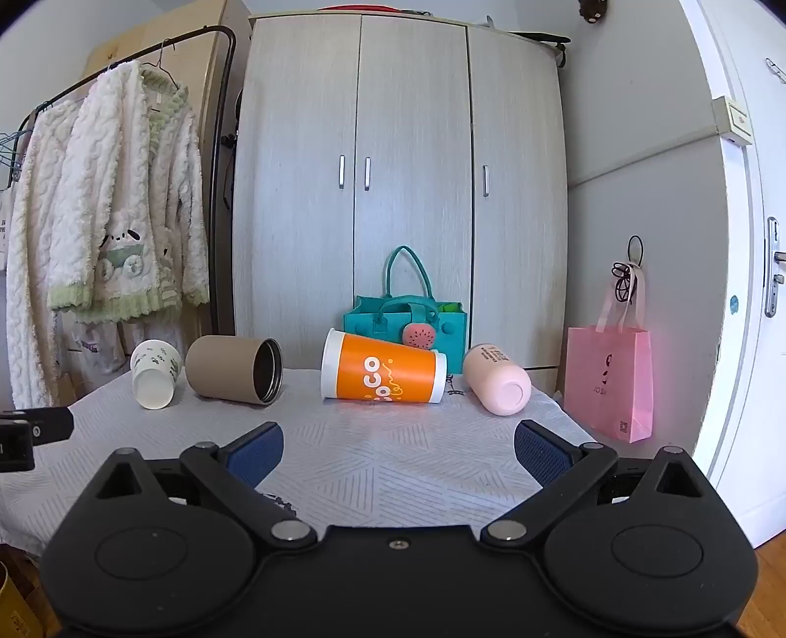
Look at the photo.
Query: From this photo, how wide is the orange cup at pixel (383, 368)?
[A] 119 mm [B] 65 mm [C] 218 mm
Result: [B] 65 mm
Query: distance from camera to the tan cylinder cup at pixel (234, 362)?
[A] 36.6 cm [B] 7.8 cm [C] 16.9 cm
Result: [A] 36.6 cm
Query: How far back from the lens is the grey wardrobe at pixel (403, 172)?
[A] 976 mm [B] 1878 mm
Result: [A] 976 mm
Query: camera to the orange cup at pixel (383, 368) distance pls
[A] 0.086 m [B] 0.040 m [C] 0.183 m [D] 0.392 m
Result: [D] 0.392 m
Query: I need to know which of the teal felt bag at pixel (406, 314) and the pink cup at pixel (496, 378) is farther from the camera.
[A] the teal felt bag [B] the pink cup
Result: [A] the teal felt bag
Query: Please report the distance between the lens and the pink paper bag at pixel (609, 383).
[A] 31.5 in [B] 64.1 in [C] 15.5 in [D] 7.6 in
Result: [A] 31.5 in
